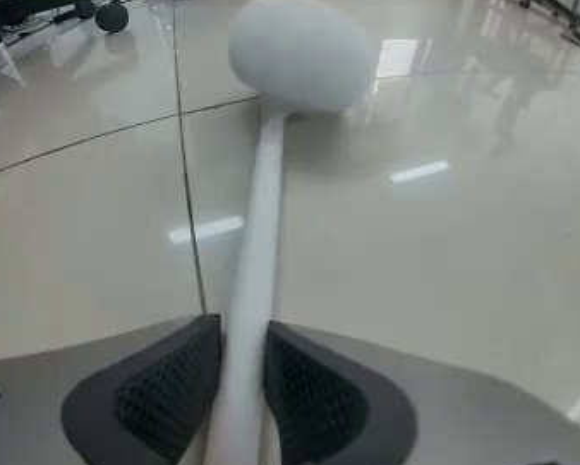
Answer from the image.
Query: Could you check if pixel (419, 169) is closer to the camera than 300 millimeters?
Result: yes
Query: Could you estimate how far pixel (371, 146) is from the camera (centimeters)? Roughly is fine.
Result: approximately 19 centimeters
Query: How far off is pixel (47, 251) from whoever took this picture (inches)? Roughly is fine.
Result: approximately 5 inches
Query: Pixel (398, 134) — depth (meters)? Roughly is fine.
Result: approximately 0.20 meters
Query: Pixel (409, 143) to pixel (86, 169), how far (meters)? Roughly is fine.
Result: approximately 0.27 meters
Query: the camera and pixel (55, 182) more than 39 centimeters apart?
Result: no
